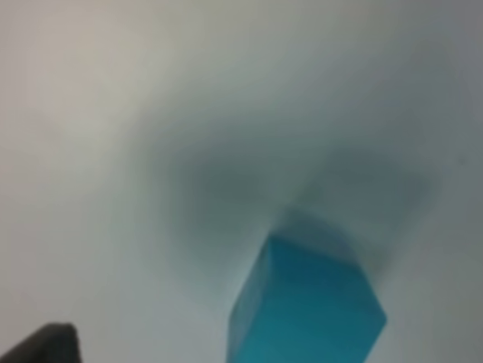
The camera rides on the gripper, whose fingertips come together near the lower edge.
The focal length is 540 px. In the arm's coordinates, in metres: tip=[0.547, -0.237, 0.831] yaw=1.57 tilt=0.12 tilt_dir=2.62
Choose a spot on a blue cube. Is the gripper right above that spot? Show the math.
Blue cube: pixel (307, 322)
Going straight down, the gripper lands at: (272, 270)
Error right in the image ≈ 0.010 m
Error up in the image ≈ -0.014 m
Image right, in the arm's axes = (cos(yaw), sin(yaw)) = (cos(1.57), sin(1.57)) = (0.001, 1.000)
Image up, in the arm's axes = (-sin(yaw), cos(yaw)) = (-1.000, 0.001)
Move = error right · image right + error up · image up = 0.010 · (0.001, 1.000) + (-0.014) · (-1.000, 0.001) = (0.014, 0.010) m
New position = tip + move = (0.547, -0.237) + (0.014, 0.010) = (0.561, -0.227) m
Length of the move = √(0.014² + 0.010²) = 0.017 m
Lined up (within 0.02 m)? 0.017 < 0.02, so yes
